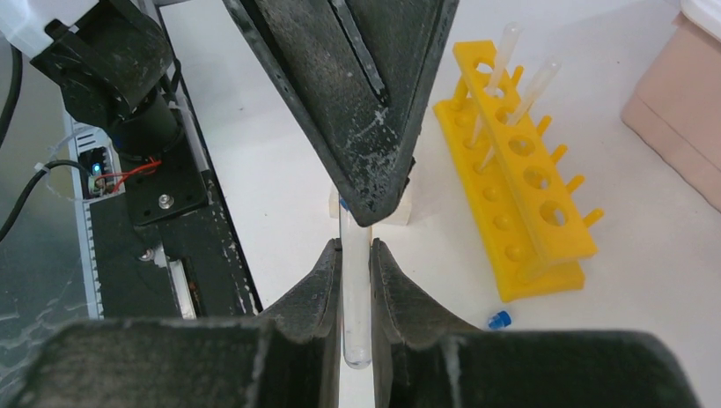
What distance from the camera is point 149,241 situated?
0.349 metres

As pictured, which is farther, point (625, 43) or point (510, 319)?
point (625, 43)

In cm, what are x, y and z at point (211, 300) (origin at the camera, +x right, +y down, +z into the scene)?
(-12.8, 8.3, 32.6)

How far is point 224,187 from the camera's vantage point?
38.6 centimetres

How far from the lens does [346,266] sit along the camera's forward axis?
12.7 cm

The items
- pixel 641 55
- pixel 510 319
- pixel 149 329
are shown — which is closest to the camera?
pixel 149 329

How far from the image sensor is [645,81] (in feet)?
1.301

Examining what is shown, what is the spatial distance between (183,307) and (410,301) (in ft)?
0.959

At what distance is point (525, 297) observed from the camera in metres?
0.336

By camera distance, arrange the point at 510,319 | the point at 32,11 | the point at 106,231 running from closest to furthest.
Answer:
1. the point at 32,11
2. the point at 510,319
3. the point at 106,231

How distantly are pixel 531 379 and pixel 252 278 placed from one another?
1.097 feet

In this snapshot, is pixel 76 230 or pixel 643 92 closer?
pixel 76 230

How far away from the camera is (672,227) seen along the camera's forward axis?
0.377 m

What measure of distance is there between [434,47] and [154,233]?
13.33 inches

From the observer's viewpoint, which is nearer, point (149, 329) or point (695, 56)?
point (149, 329)

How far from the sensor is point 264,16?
95 mm

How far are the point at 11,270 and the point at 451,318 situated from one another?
1.371 feet

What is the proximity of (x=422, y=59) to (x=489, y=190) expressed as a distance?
0.983 ft

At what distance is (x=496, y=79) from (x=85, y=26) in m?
0.319

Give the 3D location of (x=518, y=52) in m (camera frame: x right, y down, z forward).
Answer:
(0.210, -0.202, 0.503)

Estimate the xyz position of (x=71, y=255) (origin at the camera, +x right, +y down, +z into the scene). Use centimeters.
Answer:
(-26.2, 4.7, 34.2)

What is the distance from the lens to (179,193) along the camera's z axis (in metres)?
0.369

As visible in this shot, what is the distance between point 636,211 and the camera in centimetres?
38.5
